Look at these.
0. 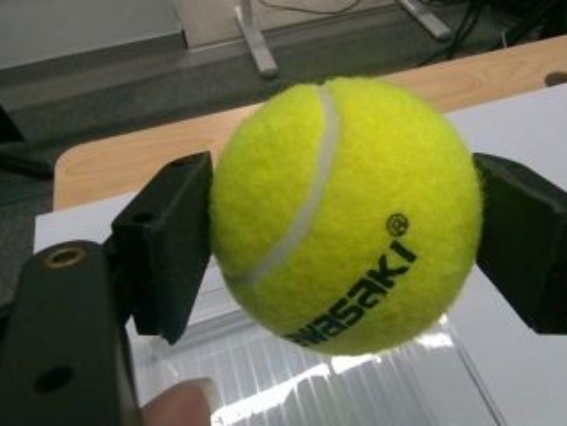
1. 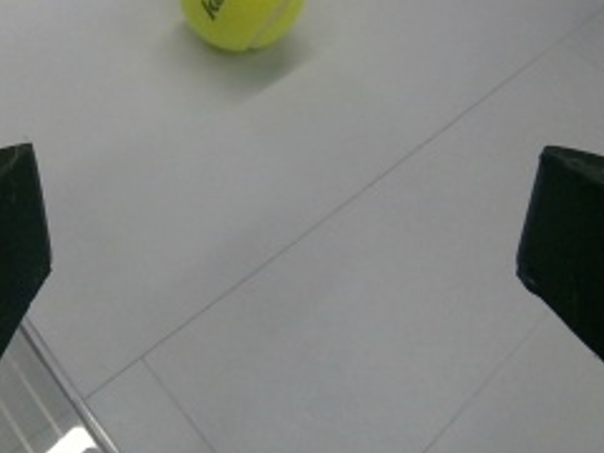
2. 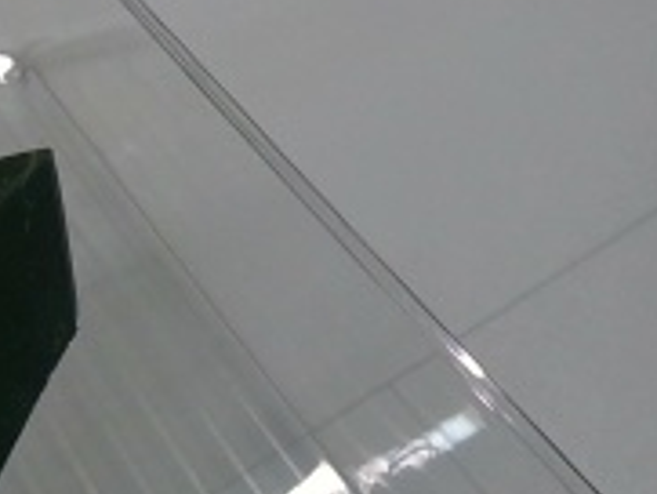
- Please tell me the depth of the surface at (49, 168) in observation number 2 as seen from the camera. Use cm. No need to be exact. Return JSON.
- {"value_cm": 10}
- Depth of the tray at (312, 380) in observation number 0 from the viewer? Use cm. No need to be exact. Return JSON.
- {"value_cm": 22}
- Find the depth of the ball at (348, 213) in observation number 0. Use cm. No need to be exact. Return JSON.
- {"value_cm": 8}
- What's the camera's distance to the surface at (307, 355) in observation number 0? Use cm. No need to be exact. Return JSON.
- {"value_cm": 23}
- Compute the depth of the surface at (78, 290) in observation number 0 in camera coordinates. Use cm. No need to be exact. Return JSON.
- {"value_cm": 7}
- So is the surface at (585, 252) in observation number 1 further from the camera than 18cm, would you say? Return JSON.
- {"value": false}
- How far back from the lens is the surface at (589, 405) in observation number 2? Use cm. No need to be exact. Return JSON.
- {"value_cm": 20}
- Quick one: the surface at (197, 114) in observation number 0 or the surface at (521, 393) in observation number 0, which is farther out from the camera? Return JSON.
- {"value": "surface at (197, 114) in observation number 0"}
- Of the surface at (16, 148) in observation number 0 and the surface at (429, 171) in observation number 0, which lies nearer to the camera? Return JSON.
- {"value": "surface at (429, 171) in observation number 0"}
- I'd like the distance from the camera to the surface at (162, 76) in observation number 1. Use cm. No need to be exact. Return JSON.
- {"value_cm": 27}
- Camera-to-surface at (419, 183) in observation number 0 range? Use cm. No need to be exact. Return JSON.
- {"value_cm": 8}
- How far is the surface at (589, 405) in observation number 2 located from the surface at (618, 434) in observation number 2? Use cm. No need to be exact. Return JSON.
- {"value_cm": 1}
